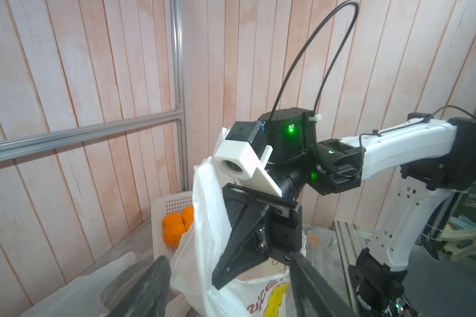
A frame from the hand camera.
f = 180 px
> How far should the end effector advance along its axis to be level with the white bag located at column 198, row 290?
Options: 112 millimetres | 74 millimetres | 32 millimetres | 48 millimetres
32 millimetres
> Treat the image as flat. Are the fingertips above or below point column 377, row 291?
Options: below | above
above
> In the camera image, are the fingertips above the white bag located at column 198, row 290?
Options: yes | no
yes
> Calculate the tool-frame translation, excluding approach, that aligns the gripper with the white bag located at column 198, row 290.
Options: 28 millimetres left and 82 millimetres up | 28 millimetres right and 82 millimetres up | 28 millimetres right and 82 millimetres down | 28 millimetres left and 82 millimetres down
28 millimetres left and 82 millimetres down
